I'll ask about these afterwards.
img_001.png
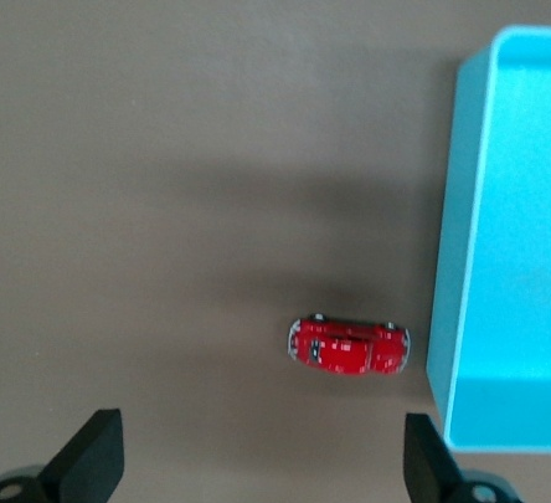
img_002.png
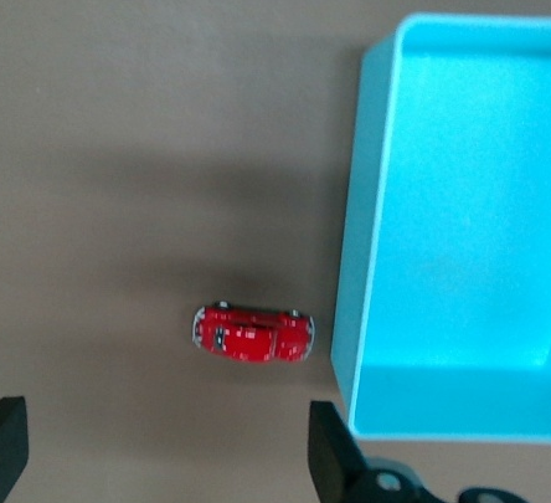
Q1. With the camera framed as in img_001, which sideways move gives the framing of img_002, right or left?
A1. right

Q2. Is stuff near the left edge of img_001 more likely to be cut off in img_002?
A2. yes

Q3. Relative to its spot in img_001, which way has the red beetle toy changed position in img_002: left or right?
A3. left

